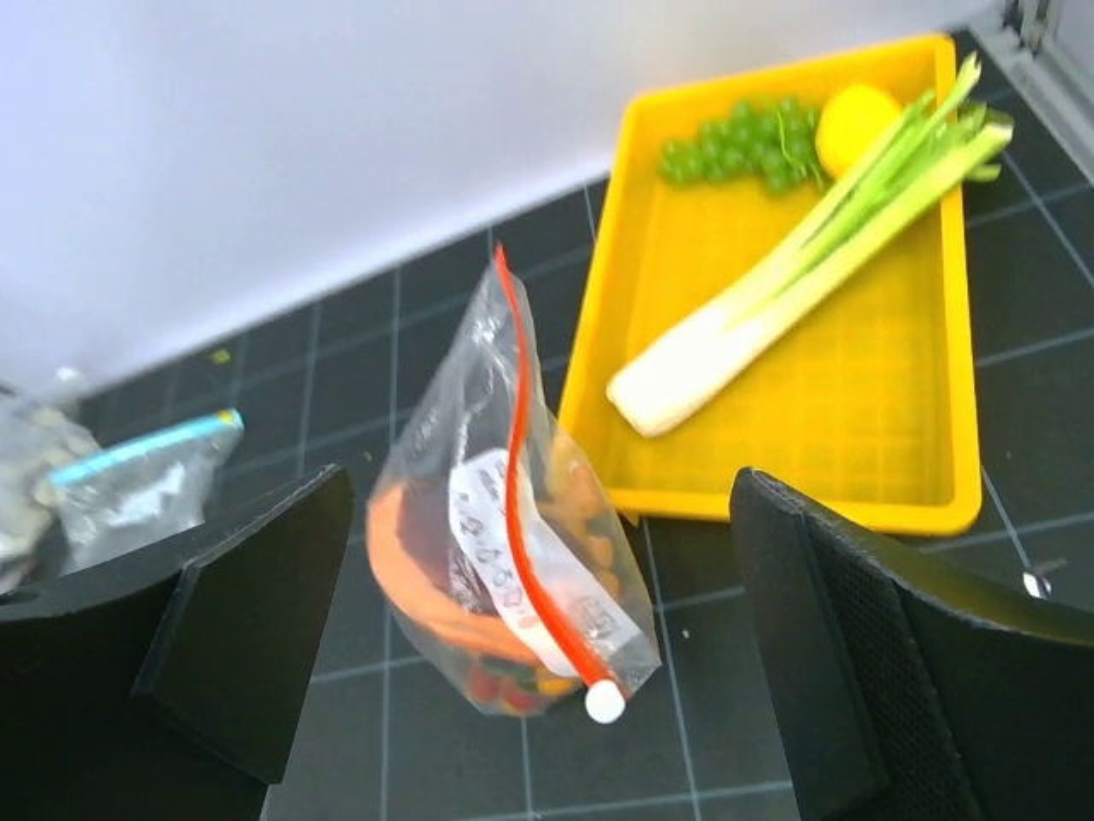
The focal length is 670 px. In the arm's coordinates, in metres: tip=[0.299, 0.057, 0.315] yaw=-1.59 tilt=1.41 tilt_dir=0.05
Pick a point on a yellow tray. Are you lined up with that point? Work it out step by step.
Yellow tray: pixel (857, 409)
Spot straight below the gripper: (759, 679)
Gap right in the image ~ 0.087 m
Gap up in the image ~ 0.160 m
Image right, in the arm's axes = (cos(yaw), sin(yaw)) = (cos(-1.59), sin(-1.59)) = (-0.019, -1.000)
Image up, in the arm's axes = (-sin(yaw), cos(yaw)) = (1.000, -0.019)
Move = gap right * image right + gap up * image up = 0.087 * (-0.019, -1.000) + 0.160 * (1.000, -0.019) = (0.158, -0.090) m
Target = tip + move = (0.299, 0.057) + (0.158, -0.090) = (0.457, -0.033) m
Distance to move = sqrt(0.158**2 + (-0.090)**2) = 0.182 m
Lined up (within 0.02 m)? 0.182 >= 0.02, so no
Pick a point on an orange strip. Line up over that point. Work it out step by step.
Orange strip: pixel (571, 642)
Spot straight below the gripper: (759, 679)
Gap right in the image ~ -0.059 m
Gap up in the image ~ 0.001 m
Image right, in the arm's axes = (cos(yaw), sin(yaw)) = (cos(-1.59), sin(-1.59)) = (-0.019, -1.000)
Image up, in the arm's axes = (-sin(yaw), cos(yaw)) = (1.000, -0.019)
Move = gap right * image right + gap up * image up = -0.059 * (-0.019, -1.000) + 0.001 * (1.000, -0.019) = (0.002, 0.059) m
Target = tip + move = (0.299, 0.057) + (0.002, 0.059) = (0.301, 0.116) m
Distance to move = sqrt(0.002**2 + 0.059**2) = 0.059 m
Lined up before moving (within 0.02 m)? 0.059 >= 0.02, so no
